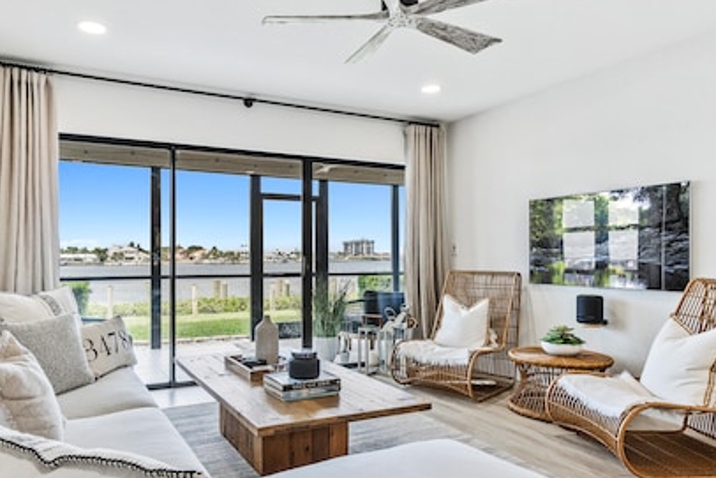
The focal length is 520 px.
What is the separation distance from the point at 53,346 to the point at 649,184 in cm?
397

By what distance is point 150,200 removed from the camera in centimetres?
428

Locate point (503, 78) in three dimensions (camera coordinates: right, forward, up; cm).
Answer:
(114, 431, 128)

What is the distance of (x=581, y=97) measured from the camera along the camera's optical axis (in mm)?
4385

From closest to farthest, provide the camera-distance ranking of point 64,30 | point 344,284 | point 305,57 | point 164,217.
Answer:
point 64,30 → point 305,57 → point 164,217 → point 344,284

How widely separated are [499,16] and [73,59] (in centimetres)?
287

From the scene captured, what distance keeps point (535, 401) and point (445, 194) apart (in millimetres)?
2347

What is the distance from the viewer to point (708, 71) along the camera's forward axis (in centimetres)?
360

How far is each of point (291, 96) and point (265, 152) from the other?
1.81ft

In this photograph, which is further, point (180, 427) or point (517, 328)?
point (517, 328)

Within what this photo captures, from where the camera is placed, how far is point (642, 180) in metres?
3.98

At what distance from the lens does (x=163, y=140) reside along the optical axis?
419cm

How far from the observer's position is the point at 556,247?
453 centimetres

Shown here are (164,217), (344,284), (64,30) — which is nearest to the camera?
(64,30)

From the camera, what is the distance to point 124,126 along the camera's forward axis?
4.03 m

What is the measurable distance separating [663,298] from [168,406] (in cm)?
362

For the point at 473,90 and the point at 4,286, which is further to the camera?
the point at 473,90

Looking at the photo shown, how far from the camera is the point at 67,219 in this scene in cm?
407

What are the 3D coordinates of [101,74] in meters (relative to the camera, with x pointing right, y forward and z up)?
(-1.99, 3.88, 1.27)

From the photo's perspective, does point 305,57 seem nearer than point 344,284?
Yes

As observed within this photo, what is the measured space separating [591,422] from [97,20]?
368 centimetres

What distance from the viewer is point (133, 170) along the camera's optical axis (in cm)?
424

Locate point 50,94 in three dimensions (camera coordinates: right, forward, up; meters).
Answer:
(-2.26, 3.63, 1.06)
